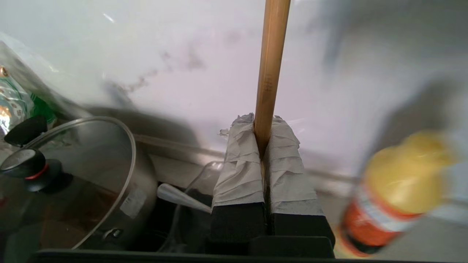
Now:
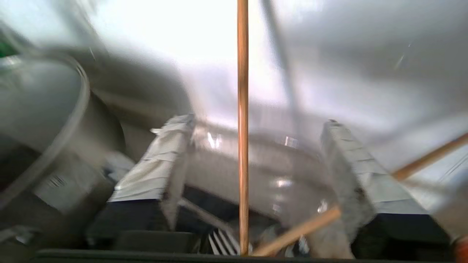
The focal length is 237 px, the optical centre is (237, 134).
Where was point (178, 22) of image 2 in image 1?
[187, 96]
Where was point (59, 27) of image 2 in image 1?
[103, 97]
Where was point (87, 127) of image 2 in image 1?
[138, 166]
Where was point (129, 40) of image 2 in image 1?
[154, 104]
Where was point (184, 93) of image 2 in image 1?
[193, 133]
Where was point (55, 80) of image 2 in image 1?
[105, 134]
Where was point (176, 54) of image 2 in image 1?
[186, 112]
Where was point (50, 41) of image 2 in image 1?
[93, 104]
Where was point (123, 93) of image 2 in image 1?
[147, 134]
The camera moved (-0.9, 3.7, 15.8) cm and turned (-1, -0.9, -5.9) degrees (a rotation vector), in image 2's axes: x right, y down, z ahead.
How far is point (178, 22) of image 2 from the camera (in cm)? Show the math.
In image 1: (187, 96)
Lens distortion: small
Without the rotation = (187, 96) rotated by (1, 0.9, 5.9) degrees = (195, 87)
Disparity in y = 87 - 22 = 65 px
Pixels from centre = 87 - 134 = -47 px
Depth = (focal length · move down - pixels from centre · move ahead) / disparity = (237 · 3.7 - (-47) · 15.8) / 65 = (876.9 - (-742.6)) / 65 = 1619.5 / 65 = 24.9 cm
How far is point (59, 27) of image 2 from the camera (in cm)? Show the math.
In image 1: (103, 97)
Lens distortion: too large to triangulate
Estimated depth ≈ 32.6 cm
